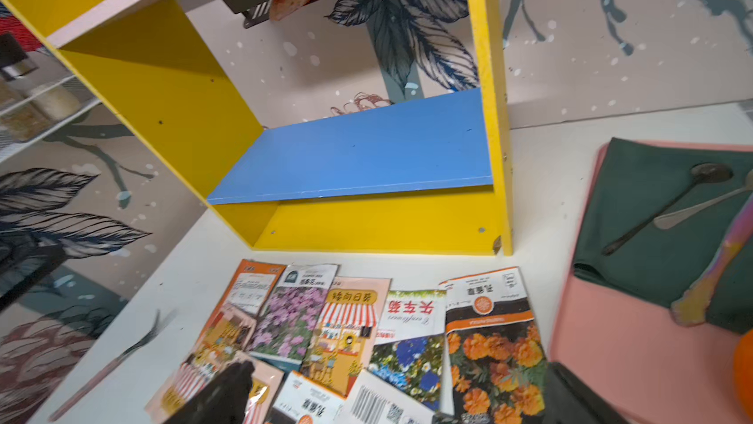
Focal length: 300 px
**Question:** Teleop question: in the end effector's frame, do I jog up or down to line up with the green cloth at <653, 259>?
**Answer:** down

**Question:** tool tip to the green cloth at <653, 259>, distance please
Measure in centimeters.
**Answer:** 40.2 cm

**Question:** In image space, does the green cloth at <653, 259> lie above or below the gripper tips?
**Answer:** above

